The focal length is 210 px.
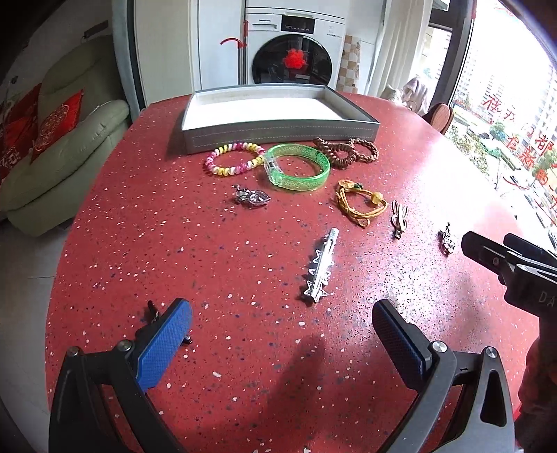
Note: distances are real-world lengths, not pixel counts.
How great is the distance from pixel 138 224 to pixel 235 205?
10.2cm

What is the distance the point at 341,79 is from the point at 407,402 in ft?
5.284

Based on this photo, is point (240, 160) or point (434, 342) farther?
point (240, 160)

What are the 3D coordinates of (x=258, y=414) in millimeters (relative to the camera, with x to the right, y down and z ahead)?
(-14, 110, 101)

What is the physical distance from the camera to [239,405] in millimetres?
103

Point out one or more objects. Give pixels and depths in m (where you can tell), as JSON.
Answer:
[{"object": "red speckled worktop", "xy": [243, 348], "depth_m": 0.127}, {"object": "beaded bracelet", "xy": [233, 160]}, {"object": "star hair clip", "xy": [320, 270], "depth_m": 0.156}, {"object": "green bangle", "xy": [296, 167]}, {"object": "empty grey tray", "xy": [278, 134], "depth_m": 0.261}]

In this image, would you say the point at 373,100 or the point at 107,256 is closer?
the point at 107,256

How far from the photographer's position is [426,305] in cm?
14.9

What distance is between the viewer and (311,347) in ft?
0.426

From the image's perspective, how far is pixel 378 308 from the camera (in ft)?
0.326

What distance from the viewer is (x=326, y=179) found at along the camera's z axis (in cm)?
22.5

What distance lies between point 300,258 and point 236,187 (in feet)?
0.331

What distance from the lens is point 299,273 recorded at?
16.2 centimetres

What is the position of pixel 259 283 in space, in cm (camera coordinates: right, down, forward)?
(-1.6, 3.3, 15.6)

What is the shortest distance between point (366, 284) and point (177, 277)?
0.149 meters

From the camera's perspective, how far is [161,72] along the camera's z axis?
652 millimetres

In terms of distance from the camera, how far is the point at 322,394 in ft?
0.363

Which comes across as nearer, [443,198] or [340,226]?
[340,226]
